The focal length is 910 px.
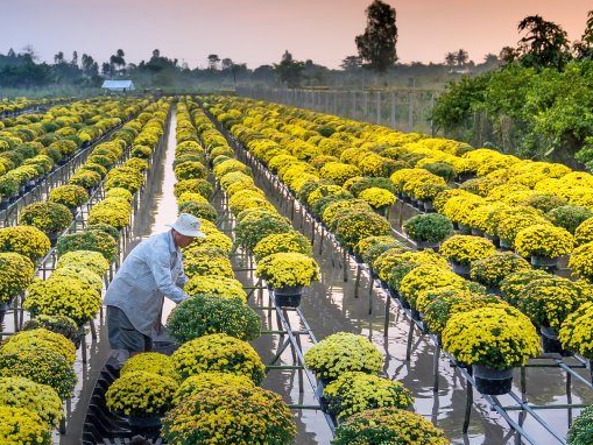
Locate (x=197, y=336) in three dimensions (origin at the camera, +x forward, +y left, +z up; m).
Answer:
(9.49, 1.04, -1.20)

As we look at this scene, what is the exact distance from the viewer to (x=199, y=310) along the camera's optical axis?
967 cm

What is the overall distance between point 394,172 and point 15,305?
12606 millimetres

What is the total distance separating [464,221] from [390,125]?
3009 cm

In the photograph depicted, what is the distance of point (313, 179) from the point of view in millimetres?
22480

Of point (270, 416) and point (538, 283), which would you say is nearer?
point (270, 416)

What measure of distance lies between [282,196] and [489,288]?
58.1 ft

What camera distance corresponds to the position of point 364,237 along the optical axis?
1582 cm

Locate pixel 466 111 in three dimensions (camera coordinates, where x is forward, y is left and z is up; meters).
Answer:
(37.83, -6.69, 4.45)

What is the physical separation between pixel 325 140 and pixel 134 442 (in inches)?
1035

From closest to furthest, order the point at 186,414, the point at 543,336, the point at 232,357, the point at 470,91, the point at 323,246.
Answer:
the point at 186,414 → the point at 232,357 → the point at 543,336 → the point at 323,246 → the point at 470,91

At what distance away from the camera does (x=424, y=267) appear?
11975 millimetres

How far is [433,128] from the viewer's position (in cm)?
3990

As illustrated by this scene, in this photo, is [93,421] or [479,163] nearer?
[93,421]

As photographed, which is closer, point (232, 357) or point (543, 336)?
point (232, 357)

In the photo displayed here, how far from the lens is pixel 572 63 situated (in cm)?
3360

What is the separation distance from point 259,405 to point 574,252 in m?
8.40

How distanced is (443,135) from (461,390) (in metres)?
28.5

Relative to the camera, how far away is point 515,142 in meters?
33.5

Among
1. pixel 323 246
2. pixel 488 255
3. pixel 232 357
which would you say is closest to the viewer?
pixel 232 357

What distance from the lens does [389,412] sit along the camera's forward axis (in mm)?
7012

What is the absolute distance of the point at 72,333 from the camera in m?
10.9

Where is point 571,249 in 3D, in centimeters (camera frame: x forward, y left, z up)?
(1474, -417, -43)
